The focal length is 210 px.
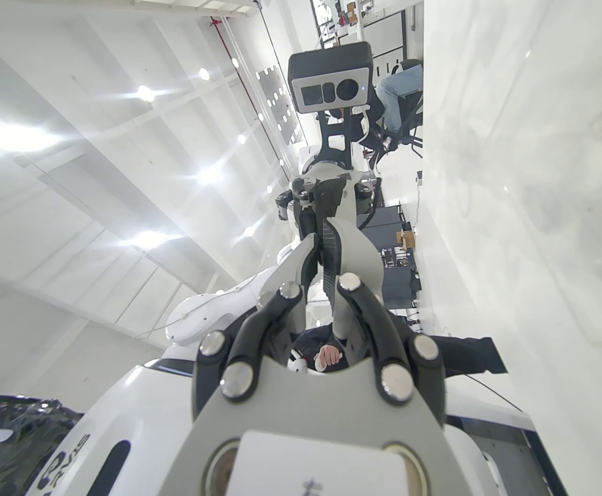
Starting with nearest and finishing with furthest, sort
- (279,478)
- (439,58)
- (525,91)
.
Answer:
(279,478) → (525,91) → (439,58)

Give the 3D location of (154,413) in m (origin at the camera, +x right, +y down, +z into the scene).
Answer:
(-0.248, 0.275, 0.317)

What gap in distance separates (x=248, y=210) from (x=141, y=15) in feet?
13.231

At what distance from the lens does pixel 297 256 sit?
0.344 feet

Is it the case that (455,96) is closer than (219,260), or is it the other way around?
(455,96)

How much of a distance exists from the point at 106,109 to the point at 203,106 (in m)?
1.699

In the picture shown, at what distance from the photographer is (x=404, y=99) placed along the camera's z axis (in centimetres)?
187.4

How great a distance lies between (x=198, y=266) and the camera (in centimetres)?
481.1

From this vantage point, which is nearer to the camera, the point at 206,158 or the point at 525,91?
the point at 525,91

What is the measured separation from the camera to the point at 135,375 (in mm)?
373

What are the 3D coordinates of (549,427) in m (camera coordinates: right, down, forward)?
(0.163, 0.138, 0.146)

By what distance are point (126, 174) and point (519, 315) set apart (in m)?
4.905

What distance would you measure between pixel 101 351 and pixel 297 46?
720.2 centimetres

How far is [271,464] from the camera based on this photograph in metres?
0.046

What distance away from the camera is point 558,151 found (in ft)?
0.364

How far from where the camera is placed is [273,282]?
0.316ft

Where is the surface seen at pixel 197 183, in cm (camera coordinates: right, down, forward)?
(-265.0, -105.8, 454.6)

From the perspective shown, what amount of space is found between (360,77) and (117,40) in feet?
18.558

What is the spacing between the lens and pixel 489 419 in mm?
327

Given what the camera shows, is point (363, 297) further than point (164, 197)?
No

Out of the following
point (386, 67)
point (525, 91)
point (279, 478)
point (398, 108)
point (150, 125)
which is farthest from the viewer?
point (150, 125)

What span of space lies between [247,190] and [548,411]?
5.951 metres

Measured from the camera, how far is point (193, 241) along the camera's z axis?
447.1 cm
